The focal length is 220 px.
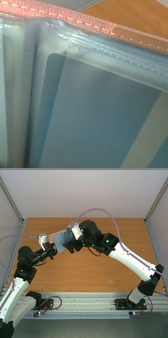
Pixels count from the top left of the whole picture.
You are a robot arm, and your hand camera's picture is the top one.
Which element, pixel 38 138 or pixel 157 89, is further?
pixel 38 138

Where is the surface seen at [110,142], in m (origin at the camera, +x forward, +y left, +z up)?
(0.078, -0.010, -0.021)

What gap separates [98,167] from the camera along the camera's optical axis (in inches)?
3.40

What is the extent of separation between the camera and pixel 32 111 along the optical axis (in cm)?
8.1

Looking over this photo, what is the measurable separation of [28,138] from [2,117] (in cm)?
1.6

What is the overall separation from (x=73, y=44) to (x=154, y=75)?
26 mm

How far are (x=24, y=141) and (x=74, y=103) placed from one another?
1.29 inches

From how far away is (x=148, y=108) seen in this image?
2.69 inches

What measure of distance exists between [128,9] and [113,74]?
25.58 inches

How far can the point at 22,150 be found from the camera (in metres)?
0.092

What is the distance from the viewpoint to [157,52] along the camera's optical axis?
0.219 feet

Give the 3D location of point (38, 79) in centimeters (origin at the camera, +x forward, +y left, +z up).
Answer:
(7.3, 1.5, 0.2)

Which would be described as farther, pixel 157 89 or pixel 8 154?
pixel 8 154

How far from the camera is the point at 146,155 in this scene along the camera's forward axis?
7.8cm

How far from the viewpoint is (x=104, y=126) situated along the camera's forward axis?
75 millimetres

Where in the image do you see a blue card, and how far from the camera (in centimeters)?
(125, 145), 7.8 centimeters

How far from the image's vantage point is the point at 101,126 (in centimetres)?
7.5
